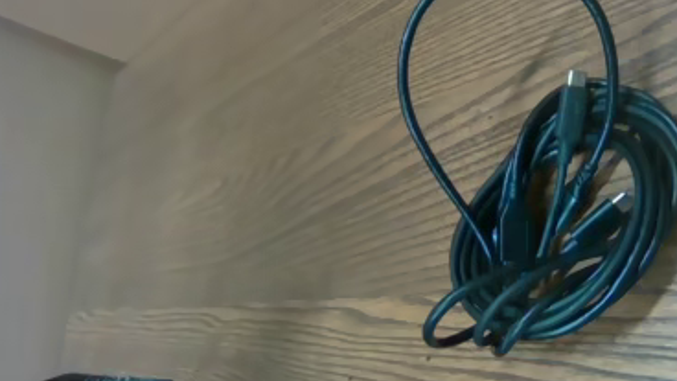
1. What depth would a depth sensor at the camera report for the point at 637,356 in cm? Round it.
22
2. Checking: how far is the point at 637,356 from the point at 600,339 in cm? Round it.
2
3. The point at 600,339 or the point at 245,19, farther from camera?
point at 245,19
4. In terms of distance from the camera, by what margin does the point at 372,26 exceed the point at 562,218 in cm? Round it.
18
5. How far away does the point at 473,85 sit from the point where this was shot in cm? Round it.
34
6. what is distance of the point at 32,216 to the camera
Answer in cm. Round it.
96
